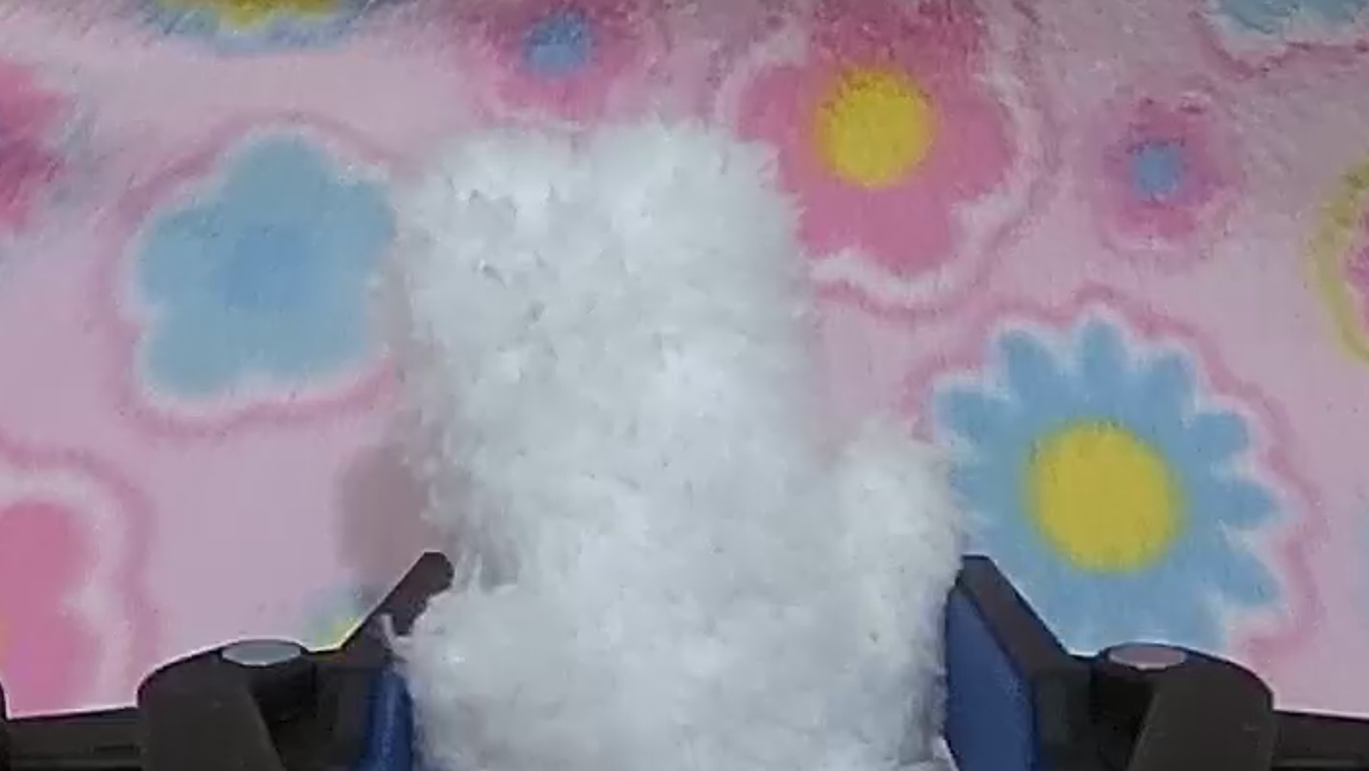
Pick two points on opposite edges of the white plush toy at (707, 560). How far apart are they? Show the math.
Actual span ≈ 5.1 cm
Edges: (450, 588), (955, 534)
Span in pixels = √((955 − 450)² + (588 − 534)²) = 508 px
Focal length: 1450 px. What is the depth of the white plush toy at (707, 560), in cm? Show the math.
Distance = focal length × actual span ÷ span in pixels = 1450 × 5.1 ÷ 508 = 14.6 cm
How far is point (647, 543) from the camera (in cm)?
13.5
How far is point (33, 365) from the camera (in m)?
0.203
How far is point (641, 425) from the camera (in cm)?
14.3
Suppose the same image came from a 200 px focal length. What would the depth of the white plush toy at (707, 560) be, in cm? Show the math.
Distance = focal length × actual span ÷ span in pixels = 200 × 5.1 ÷ 508 = 2.0 cm
